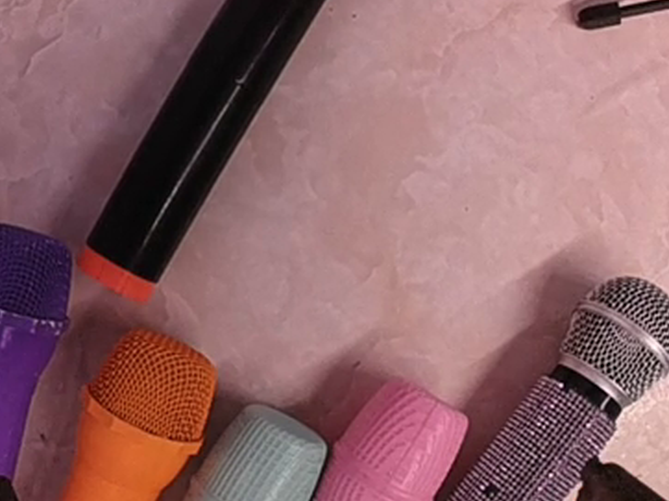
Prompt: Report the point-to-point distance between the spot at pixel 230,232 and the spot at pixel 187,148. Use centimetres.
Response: 4.6 centimeters.

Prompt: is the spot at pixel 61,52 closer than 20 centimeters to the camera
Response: No.

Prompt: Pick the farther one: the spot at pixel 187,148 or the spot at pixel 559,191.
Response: The spot at pixel 559,191.

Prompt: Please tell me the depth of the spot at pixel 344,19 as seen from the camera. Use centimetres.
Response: 28.7 centimeters.

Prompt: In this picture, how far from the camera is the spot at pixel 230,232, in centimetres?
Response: 27.4 centimeters.

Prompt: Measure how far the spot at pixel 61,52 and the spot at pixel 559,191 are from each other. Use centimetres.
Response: 23.9 centimeters.

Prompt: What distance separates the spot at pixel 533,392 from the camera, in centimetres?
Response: 26.0 centimeters.

